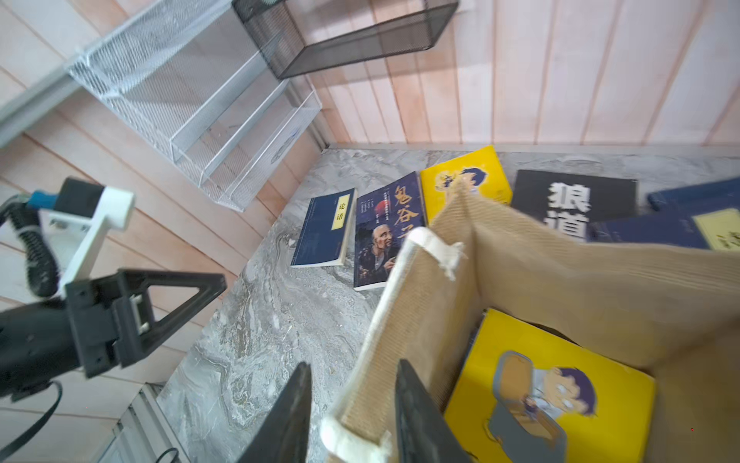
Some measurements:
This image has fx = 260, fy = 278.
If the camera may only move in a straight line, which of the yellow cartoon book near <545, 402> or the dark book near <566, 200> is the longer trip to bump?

the dark book

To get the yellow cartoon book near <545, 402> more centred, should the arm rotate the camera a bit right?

yes

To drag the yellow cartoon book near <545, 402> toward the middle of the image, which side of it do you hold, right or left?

left

